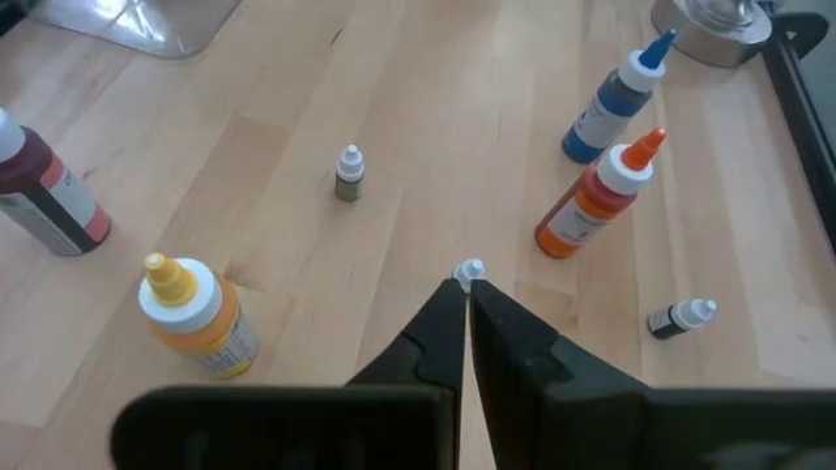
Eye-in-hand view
If we want the tiny dark food coloring bottle at (689,313) and the small white-capped bottle at (349,167) less likely to touch, which way should the tiny dark food coloring bottle at (689,313) be nudged sideways in the picture, left or right? right
In which direction, rightward or leftward from the camera, would a sideways sweep of the small white-capped bottle at (349,167) bring it into contact with the tiny dark food coloring bottle at (689,313)? rightward
To drag a selection box from the center of the tiny dark food coloring bottle at (689,313) to the center of the small white-capped bottle at (349,167) in top-origin pixel coordinates, would the y displacement be negative or positive? negative
